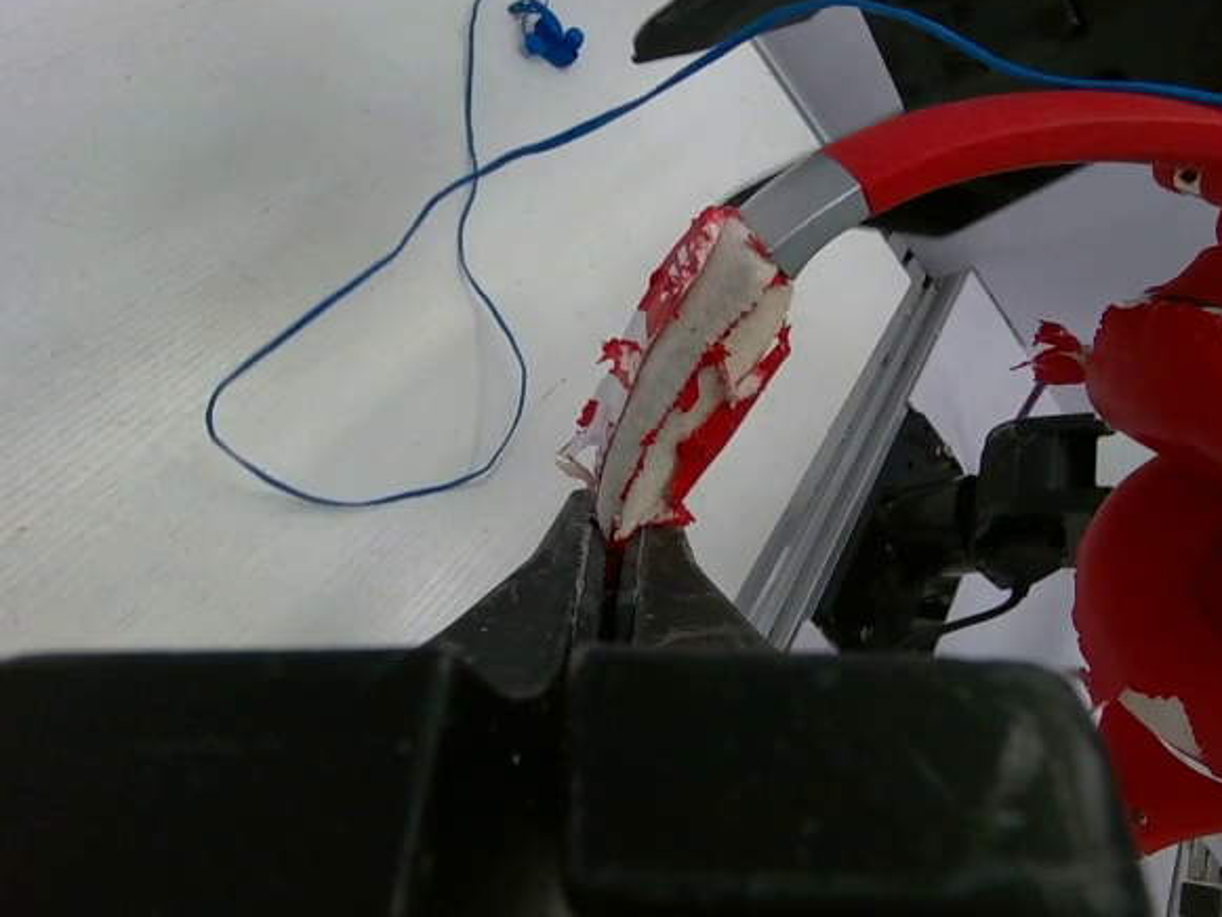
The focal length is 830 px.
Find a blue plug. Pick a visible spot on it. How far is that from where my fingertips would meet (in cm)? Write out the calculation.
Where the fingertips would meet: pixel (627, 513), depth ≈ 14.9 cm
Blue plug: pixel (552, 38), depth ≈ 46.0 cm
Ahead = object depth - fingertip depth = 46.0 - 14.9 = 31.1 cm
Right of the fingertips ≈ -5.4 cm
Down from the fingertips ≈ -23.0 cm
Straight-line distance = √(ahead² + right² + down²) = √(31.1² + (-5.4)² + (-23.0)²) = 39.1 cm
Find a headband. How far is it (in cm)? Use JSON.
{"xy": [695, 371], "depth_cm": 11.0}
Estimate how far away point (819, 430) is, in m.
0.548
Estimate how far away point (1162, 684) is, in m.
0.155
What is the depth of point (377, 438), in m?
0.353
